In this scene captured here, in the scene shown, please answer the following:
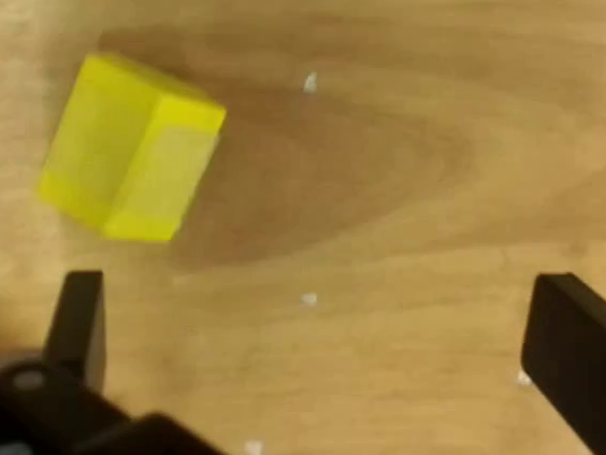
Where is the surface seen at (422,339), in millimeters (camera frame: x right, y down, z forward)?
(39, 37, 271)

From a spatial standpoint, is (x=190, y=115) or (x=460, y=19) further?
(x=460, y=19)

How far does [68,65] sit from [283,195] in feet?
0.248

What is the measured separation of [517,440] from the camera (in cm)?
29.1

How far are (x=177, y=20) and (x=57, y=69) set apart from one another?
37mm

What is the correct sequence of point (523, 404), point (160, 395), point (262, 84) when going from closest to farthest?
point (262, 84) → point (160, 395) → point (523, 404)

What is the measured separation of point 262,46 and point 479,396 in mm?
142

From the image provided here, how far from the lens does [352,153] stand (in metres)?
0.246

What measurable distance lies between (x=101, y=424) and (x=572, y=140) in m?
0.202

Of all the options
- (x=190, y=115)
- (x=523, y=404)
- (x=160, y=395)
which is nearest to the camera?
(x=190, y=115)

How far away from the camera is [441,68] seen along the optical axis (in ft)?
0.797

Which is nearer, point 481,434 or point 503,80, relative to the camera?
point 503,80

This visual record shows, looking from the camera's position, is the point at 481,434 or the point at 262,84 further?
the point at 481,434

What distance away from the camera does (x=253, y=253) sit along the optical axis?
24.9 centimetres

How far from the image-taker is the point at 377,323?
0.872 feet

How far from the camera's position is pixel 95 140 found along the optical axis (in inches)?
7.67

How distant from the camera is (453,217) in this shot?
0.851 ft

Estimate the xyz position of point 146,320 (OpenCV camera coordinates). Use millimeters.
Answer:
(-50, 30, 249)

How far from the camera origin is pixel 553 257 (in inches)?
10.67

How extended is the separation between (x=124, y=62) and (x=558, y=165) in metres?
0.139

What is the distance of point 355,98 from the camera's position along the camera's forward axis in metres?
0.240

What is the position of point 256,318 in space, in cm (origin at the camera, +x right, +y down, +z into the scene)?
(-1.6, 3.0, 25.6)

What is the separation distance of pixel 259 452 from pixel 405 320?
68 millimetres
